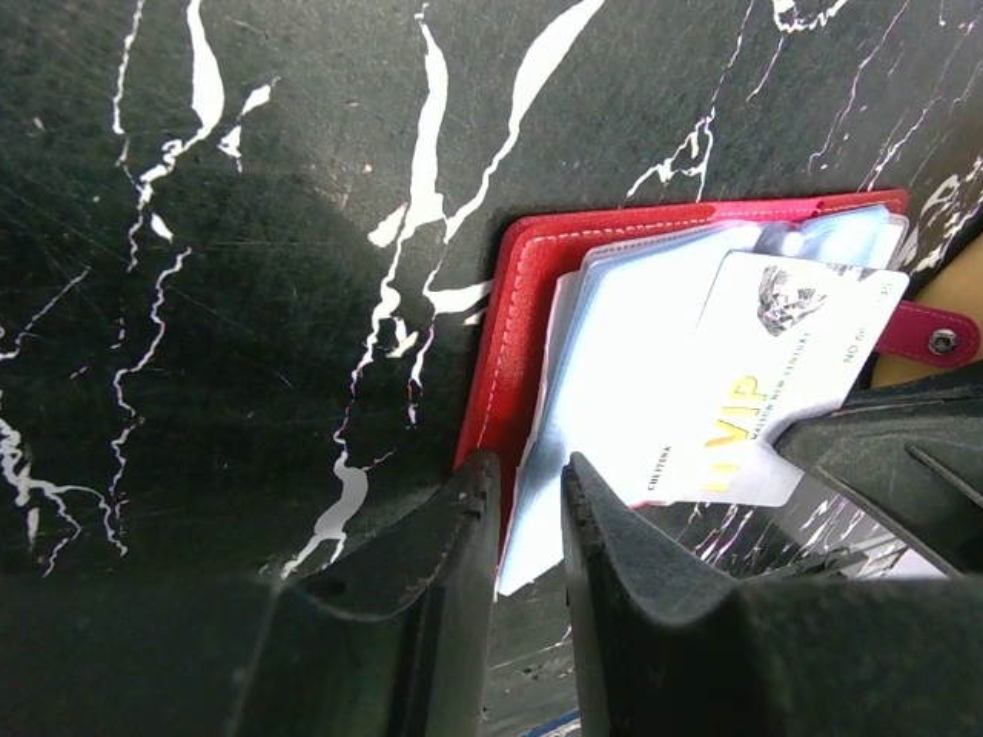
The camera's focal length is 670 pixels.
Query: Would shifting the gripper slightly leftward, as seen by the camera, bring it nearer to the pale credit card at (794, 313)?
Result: No.
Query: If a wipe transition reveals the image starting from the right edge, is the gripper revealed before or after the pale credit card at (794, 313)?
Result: After.
